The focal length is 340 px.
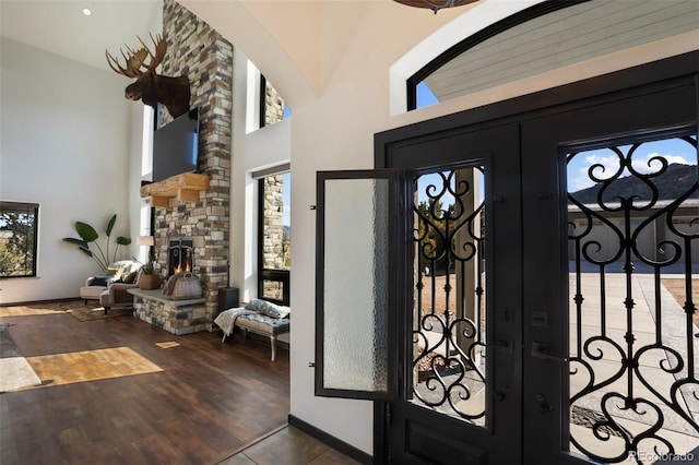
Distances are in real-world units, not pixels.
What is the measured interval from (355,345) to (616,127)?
1.74m

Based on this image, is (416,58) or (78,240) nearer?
(416,58)

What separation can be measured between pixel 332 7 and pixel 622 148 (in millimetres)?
2116

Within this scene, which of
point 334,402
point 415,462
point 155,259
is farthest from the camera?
point 155,259

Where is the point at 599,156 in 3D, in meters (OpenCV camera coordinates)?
(1.11, -0.34, 1.51)

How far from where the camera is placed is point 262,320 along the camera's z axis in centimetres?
458

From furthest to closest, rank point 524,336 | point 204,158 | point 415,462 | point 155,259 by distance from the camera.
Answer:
point 155,259 > point 204,158 > point 415,462 > point 524,336

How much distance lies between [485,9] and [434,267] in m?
1.45

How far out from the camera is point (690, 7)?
2129 millimetres

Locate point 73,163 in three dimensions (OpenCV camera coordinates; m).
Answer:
(-7.04, -1.77, 8.64)

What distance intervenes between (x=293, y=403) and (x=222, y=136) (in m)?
4.75

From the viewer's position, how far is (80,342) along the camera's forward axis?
16.6 ft

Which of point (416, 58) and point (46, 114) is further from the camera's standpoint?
point (46, 114)

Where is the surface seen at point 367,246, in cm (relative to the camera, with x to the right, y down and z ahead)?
(11, 9, 212)

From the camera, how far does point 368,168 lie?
226 cm

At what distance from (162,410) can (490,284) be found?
9.73 ft

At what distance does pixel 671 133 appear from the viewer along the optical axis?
52.6 inches

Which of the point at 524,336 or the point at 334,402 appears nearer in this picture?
the point at 524,336

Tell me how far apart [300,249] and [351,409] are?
120 cm

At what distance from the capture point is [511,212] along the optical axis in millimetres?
1685

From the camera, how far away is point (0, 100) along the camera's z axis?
302 inches

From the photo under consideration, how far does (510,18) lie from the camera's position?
75.0 inches

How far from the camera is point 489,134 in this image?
1.74m
